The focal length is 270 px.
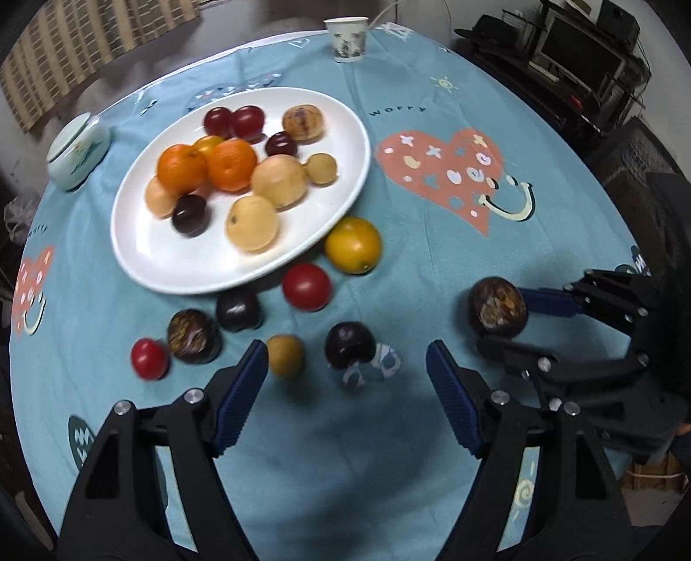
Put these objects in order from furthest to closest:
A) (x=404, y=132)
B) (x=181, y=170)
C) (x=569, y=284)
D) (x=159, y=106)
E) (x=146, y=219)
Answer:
1. (x=159, y=106)
2. (x=404, y=132)
3. (x=146, y=219)
4. (x=181, y=170)
5. (x=569, y=284)

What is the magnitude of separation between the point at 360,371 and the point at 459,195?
176 mm

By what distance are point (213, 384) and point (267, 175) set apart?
0.154m

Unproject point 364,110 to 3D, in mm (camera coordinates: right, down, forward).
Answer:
(23, -203, 275)

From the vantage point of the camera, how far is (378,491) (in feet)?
0.434

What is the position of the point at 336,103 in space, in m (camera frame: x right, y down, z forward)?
(-0.009, -0.177, 0.227)

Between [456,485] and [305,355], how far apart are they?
0.463 feet

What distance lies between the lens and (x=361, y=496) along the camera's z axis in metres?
0.131

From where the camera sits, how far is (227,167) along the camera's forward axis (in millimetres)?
187

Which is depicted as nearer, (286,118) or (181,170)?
(181,170)

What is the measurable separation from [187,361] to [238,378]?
0.098 metres

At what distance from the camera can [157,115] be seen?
0.293 m

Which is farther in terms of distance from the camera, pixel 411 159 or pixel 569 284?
pixel 411 159

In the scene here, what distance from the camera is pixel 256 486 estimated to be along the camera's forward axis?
0.131 metres

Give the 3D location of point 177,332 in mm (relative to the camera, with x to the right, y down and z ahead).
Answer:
(-114, 36, 155)

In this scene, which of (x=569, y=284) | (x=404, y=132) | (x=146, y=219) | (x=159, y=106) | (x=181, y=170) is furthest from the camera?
(x=159, y=106)

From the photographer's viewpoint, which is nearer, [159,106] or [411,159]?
[411,159]

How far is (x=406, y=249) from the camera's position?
0.201 metres

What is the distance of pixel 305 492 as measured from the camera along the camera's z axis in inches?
5.17

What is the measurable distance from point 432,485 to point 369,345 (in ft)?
0.357

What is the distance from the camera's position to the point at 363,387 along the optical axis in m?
0.163

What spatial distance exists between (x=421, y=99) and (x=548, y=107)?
29.64 inches

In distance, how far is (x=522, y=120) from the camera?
0.274 m
